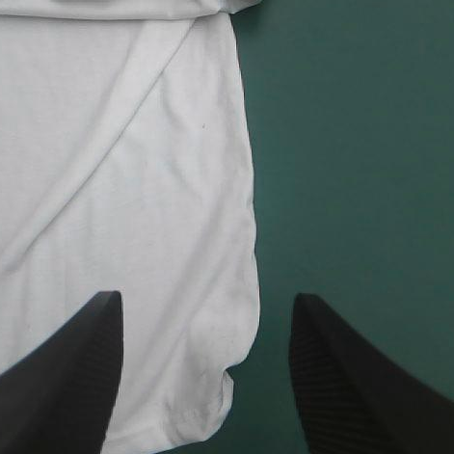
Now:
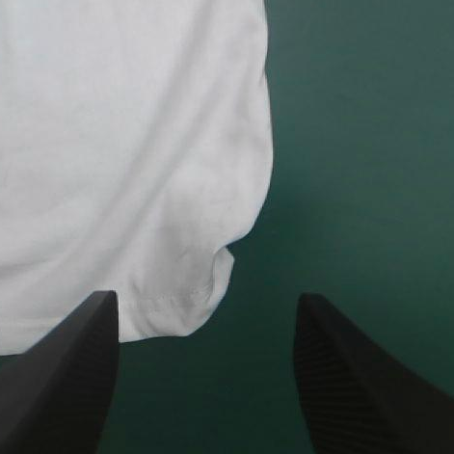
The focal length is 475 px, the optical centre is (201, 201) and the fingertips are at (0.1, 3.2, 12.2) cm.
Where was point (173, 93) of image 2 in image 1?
[196, 263]
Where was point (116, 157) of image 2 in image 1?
[156, 306]
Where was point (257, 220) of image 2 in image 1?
[251, 351]
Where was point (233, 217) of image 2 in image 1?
[234, 347]
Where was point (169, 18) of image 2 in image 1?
[195, 216]
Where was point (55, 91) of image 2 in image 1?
[118, 259]
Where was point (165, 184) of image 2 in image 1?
[188, 326]
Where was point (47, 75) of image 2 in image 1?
[114, 249]
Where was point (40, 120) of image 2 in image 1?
[106, 278]
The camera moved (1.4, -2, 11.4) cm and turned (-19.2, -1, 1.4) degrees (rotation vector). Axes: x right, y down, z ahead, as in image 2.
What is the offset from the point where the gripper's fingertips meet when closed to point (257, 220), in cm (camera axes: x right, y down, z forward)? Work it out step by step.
Same point in image 1: (251, 351)
Lens distortion: small
Without the rotation = (251, 351) rotated by (19.2, 1, -1.4) degrees = (259, 186)
Disparity in y = 186 - 220 = -34 px
Pixels from centre = 186 - 201 = -15 px
Depth = (focal length * move down - pixels from centre * move ahead) / disparity = (475 * (-2) - (-15) * 11.4) / (-34) = (-950 - (-171)) / (-34) = -779 / (-34) = 22.9 cm
Right of the camera = (x - centre x) * depth / focal length = (257 - 201) * 22.9 / 475 = 2.7 cm
Down from the camera = (y - centre y) * depth / focal length = (220 - 201) * 22.9 / 475 = 0.9 cm
From the fingertips = (right, down, depth) - fingertips = (2.7, 0.9, 22.9) - (0.1, 3.2, 12.2) = (2.6, -2.3, 10.7) cm
Would closing now pinch that exact spot? no
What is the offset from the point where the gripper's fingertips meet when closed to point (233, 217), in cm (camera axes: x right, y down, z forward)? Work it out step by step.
Same point in image 1: (234, 347)
Lens distortion: small
Without the rotation = (234, 347) rotated by (19.2, 1, -1.4) degrees = (242, 183)
Disparity in y = 183 - 217 = -34 px
Pixels from centre = 183 - 201 = -18 px
Depth = (focal length * move down - pixels from centre * move ahead) / disparity = (475 * (-2) - (-18) * 11.4) / (-34) = (-950 - (-205.2)) / (-34) = -744.8 / (-34) = 21.9 cm
Right of the camera = (x - centre x) * depth / focal length = (233 - 201) * 21.9 / 475 = 1.5 cm
Down from the camera = (y - centre y) * depth / focal length = (217 - 201) * 21.9 / 475 = 0.7 cm
From the fingertips = (right, down, depth) - fingertips = (1.5, 0.7, 21.9) - (0.1, 3.2, 12.2) = (1.4, -2.5, 9.7) cm
Would closing now pinch that exact spot? no
